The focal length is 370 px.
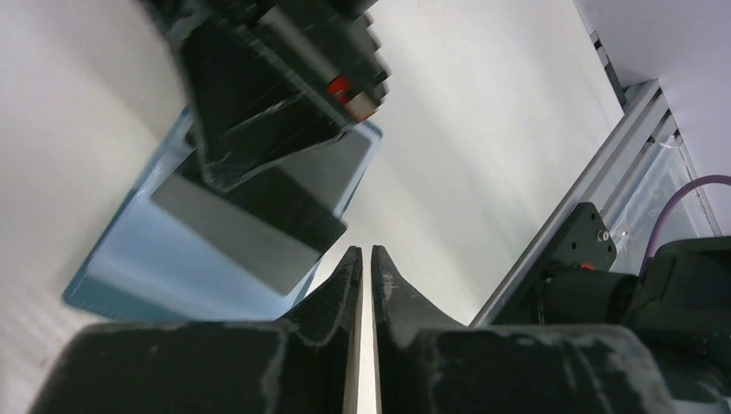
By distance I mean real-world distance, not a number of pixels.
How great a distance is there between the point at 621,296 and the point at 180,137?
0.962 ft

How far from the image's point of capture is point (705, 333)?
183 mm

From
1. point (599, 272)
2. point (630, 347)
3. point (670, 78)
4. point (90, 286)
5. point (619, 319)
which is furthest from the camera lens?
point (670, 78)

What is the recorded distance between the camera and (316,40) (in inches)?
4.28

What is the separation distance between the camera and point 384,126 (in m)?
0.248

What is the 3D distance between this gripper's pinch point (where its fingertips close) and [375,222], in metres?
0.094

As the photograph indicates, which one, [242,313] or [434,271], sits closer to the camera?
[242,313]

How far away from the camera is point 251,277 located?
196 mm

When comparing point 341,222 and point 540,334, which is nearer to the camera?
point 540,334

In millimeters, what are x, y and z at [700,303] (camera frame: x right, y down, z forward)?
(174, 50, 195)

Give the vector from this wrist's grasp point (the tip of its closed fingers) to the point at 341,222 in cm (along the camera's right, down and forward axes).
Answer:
(-1.5, -1.1, 6.4)

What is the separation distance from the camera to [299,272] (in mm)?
208

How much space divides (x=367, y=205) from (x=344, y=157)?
0.119 ft

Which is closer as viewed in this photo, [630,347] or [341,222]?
[630,347]

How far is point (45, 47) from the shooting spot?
6.49 inches

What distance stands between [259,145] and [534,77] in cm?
26.9

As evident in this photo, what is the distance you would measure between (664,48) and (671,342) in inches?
14.28

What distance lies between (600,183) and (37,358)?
17.04 inches

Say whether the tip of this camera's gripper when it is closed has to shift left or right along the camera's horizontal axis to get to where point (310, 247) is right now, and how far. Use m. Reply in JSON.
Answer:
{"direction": "left", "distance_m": 0.032}

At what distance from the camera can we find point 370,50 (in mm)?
120

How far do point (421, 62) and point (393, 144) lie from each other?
2.61 inches

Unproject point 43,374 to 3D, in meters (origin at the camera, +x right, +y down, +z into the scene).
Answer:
(-0.143, 0.072, 0.161)

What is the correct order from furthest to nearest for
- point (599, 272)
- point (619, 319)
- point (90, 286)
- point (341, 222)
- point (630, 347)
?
point (599, 272) > point (619, 319) > point (341, 222) > point (90, 286) > point (630, 347)

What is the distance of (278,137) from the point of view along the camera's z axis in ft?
0.506

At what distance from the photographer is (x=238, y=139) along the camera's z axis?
153mm

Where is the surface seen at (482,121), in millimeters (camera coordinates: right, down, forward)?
(87, -68, 292)

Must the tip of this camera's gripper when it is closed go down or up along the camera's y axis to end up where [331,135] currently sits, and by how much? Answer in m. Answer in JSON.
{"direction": "up", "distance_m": 0.046}
